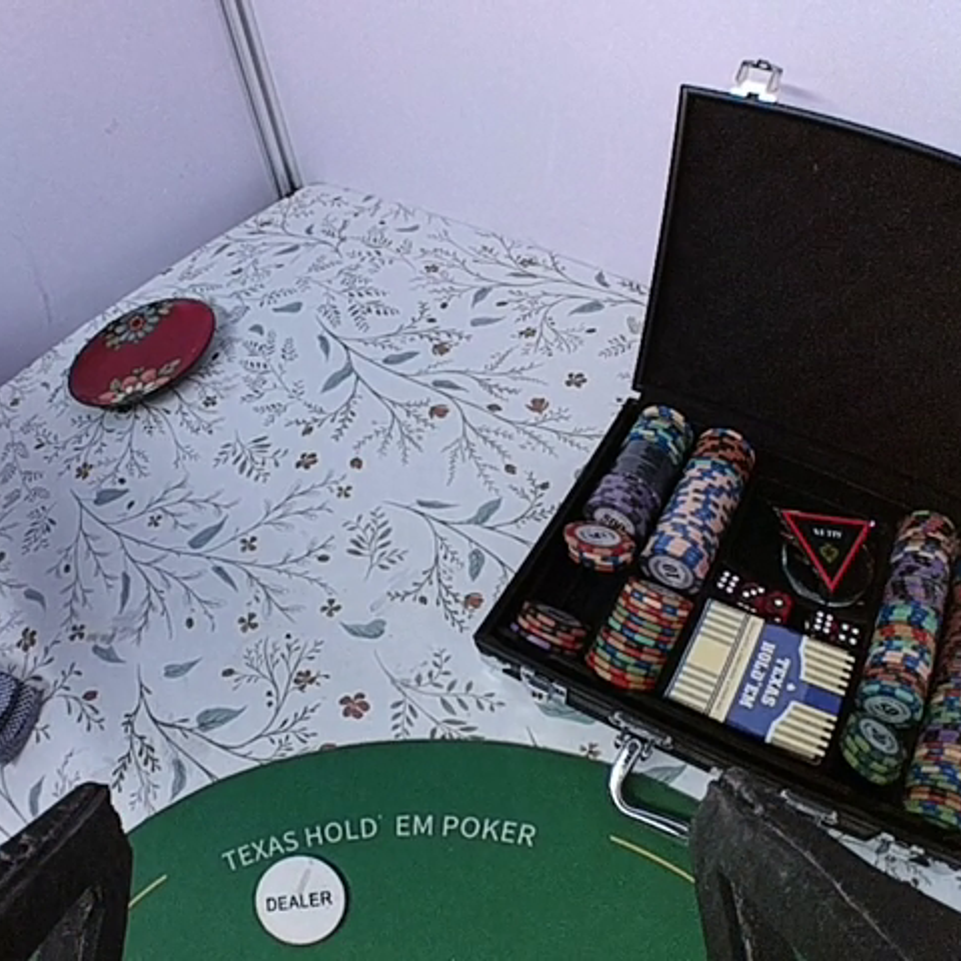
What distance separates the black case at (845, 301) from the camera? 330 mm.
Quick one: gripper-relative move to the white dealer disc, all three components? Left 50 mm, then down 229 mm, then forward 119 mm.
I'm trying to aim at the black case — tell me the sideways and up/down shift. Right 258 mm, then up 39 mm.
